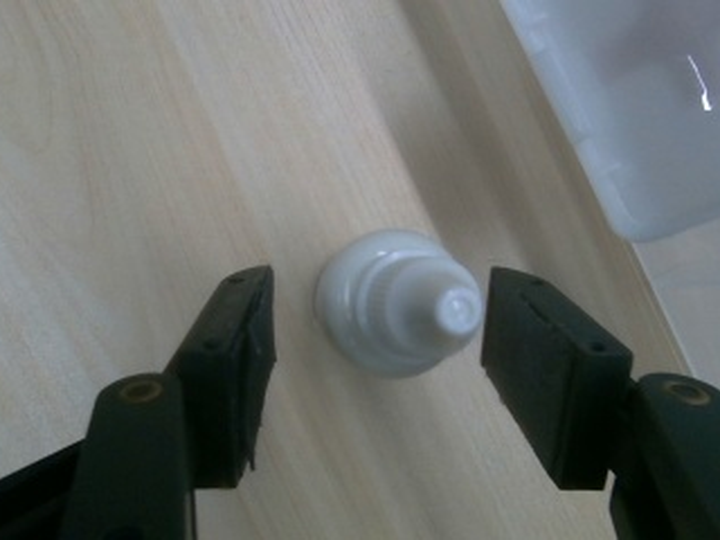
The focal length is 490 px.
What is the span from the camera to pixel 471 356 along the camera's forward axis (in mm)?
153

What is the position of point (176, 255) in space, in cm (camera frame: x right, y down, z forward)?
(-5.3, -0.4, 13.9)

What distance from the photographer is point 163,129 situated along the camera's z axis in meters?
0.140

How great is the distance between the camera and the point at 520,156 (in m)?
0.158

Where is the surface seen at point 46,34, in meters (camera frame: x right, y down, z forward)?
(-0.091, -0.068, 0.136)

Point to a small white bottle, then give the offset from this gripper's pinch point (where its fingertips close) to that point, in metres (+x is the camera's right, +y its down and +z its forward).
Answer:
[399,302], offset (0.006, 0.001, -0.002)

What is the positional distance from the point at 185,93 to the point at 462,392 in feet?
0.402

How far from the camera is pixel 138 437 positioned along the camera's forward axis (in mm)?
58

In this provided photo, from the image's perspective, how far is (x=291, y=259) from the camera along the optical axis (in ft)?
0.474

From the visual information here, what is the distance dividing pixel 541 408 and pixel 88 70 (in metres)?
0.146

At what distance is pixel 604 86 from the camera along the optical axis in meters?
0.103

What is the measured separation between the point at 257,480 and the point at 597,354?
106mm

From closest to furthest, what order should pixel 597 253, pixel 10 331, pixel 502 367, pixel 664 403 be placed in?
pixel 664 403 < pixel 502 367 < pixel 10 331 < pixel 597 253

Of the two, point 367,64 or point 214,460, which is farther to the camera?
point 367,64

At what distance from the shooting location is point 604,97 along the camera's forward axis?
103 mm

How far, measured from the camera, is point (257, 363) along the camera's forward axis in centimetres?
8.7

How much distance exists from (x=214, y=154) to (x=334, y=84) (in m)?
0.042

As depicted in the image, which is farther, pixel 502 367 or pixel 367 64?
pixel 367 64
